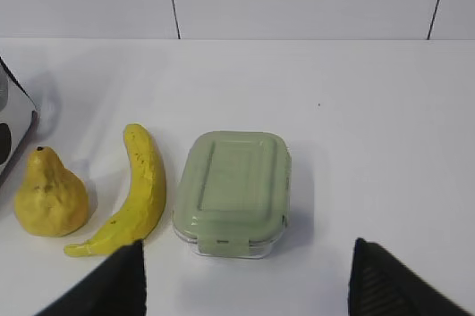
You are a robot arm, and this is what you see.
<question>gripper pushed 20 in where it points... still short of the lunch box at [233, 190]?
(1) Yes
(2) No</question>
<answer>2</answer>
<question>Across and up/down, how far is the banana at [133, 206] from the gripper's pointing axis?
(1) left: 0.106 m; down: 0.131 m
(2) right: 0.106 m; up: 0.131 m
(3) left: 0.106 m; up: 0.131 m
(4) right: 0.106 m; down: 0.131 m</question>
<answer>1</answer>
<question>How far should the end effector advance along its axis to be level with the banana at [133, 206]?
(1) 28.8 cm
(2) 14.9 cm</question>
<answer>1</answer>
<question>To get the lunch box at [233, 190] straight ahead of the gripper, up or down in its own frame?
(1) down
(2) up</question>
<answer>1</answer>
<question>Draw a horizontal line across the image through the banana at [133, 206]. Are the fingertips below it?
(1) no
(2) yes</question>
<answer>2</answer>
